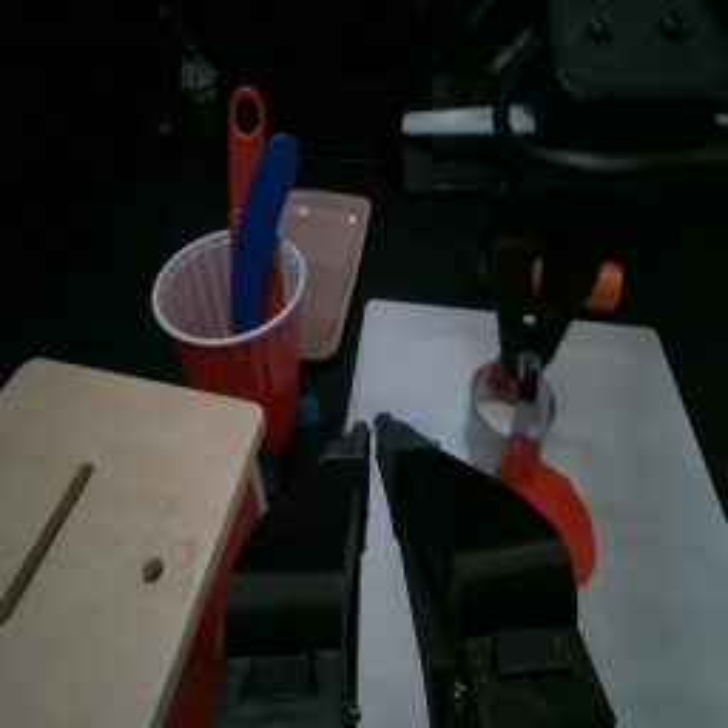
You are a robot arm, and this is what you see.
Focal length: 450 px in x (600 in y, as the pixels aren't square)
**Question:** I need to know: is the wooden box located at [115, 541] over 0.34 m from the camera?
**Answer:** Nope.

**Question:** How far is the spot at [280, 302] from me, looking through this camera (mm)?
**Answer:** Around 316 mm.

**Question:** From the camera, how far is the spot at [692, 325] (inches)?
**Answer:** About 15.9 in from the camera.

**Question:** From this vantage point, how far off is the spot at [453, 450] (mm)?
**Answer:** Roughly 334 mm from the viewpoint.

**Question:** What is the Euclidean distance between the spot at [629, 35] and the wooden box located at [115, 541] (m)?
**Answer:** I'd say 0.244 m.

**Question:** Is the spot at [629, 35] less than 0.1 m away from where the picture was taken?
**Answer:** Nope.

